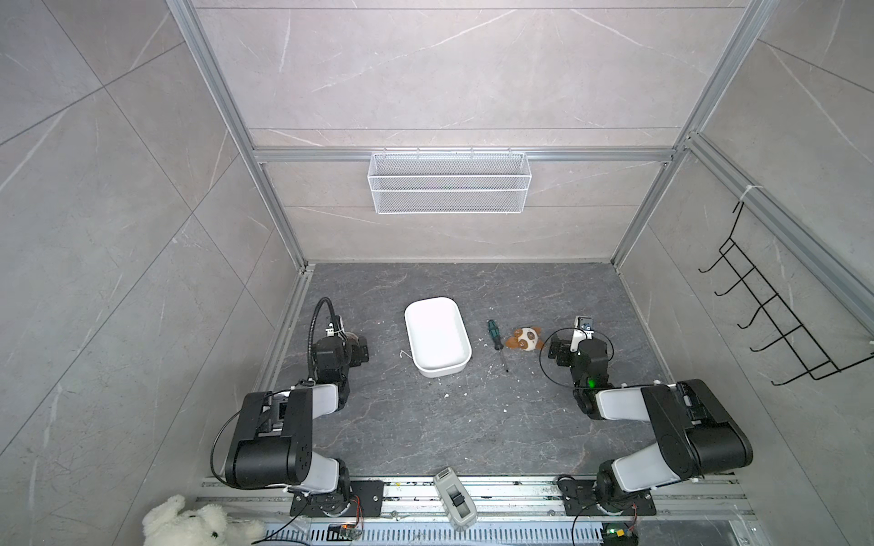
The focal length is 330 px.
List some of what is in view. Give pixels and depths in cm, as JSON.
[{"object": "black wire hook rack", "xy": [733, 251], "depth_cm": 77.8}, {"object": "white plastic bin", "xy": [440, 342], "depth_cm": 101.3}, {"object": "white wire mesh basket", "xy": [396, 186], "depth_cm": 90.0}, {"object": "grey handheld controller", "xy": [454, 495], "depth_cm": 72.1}]
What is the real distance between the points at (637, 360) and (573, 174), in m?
0.59
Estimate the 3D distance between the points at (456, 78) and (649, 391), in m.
0.78
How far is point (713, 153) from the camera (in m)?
0.81
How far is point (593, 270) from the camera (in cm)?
121.8
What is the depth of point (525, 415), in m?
0.88
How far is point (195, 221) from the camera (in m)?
0.74
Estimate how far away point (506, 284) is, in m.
1.17
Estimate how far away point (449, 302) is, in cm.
103.1
